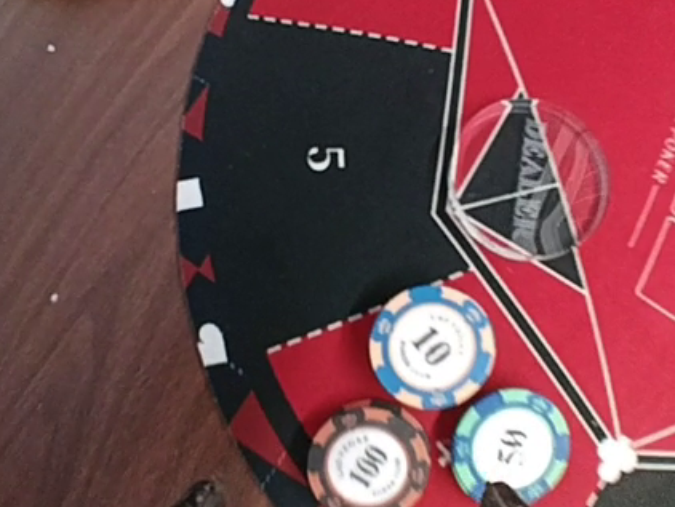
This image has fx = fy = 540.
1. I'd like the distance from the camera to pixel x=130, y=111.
214mm
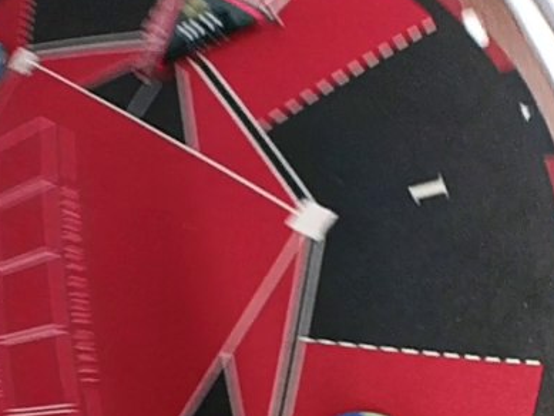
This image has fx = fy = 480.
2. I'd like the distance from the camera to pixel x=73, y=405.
189mm
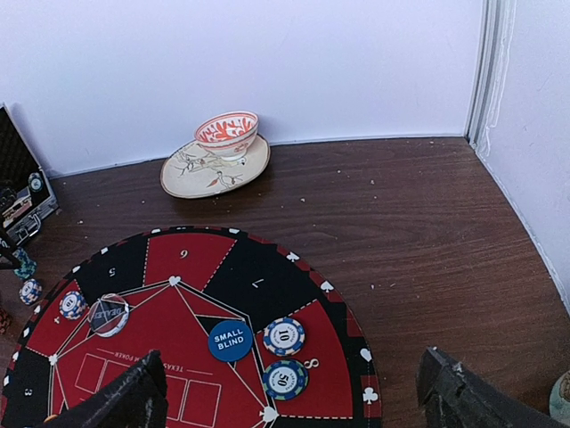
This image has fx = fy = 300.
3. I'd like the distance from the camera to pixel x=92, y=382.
257mm
